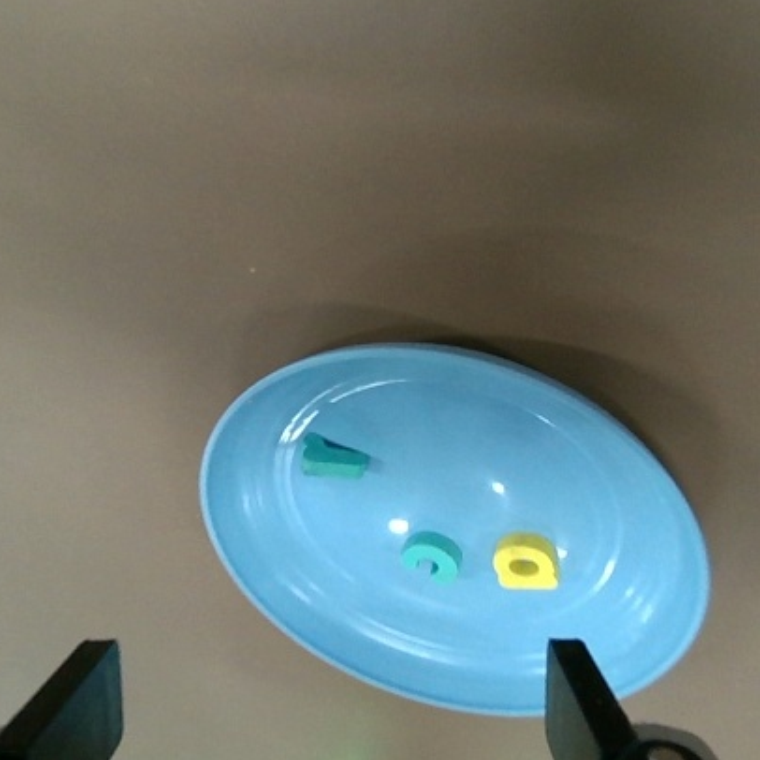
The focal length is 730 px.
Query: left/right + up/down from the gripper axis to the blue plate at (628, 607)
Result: Right: 11 cm, down: 4 cm.
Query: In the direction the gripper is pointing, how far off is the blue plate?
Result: 12 cm.
